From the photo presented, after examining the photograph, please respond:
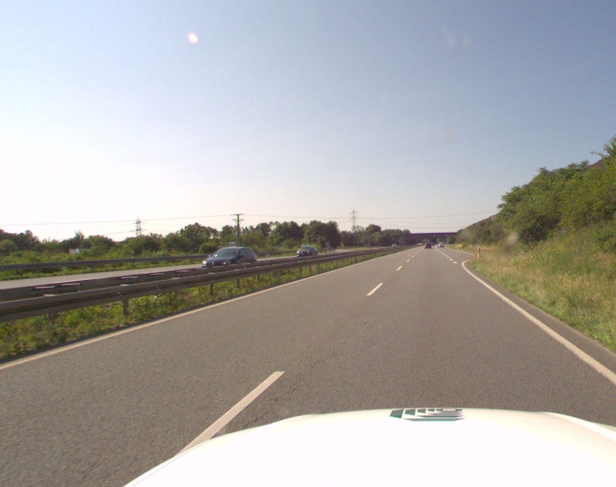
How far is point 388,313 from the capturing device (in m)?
9.57

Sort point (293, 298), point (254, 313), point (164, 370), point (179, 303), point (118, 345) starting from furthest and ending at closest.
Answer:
1. point (293, 298)
2. point (179, 303)
3. point (254, 313)
4. point (118, 345)
5. point (164, 370)

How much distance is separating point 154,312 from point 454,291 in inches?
314

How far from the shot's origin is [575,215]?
69.3 feet

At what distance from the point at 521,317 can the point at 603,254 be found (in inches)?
388

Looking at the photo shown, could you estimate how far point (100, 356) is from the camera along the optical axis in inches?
285

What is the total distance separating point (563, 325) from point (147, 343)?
6.98 metres

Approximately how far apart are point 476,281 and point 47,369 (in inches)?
540

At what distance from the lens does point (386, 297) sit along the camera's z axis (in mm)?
12403

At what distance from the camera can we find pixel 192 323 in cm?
963

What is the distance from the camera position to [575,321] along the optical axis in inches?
272

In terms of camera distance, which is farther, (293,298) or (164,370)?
(293,298)

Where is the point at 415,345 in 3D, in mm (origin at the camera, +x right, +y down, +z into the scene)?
(1624, 1500, 6420)

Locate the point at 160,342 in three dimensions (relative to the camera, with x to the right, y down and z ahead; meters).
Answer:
(-2.19, 1.56, 7.93)

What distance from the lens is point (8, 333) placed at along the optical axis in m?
9.64

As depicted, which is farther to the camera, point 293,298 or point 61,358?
point 293,298

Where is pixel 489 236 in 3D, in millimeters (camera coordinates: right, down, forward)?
(29999, -1196, 68133)

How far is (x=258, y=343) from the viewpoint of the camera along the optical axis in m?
7.30

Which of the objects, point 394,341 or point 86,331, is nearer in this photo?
point 394,341

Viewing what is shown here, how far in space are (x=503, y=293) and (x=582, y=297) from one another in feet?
13.7

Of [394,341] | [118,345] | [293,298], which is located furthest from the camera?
[293,298]

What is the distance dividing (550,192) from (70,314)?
3198 centimetres

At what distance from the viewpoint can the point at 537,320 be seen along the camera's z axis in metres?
7.61
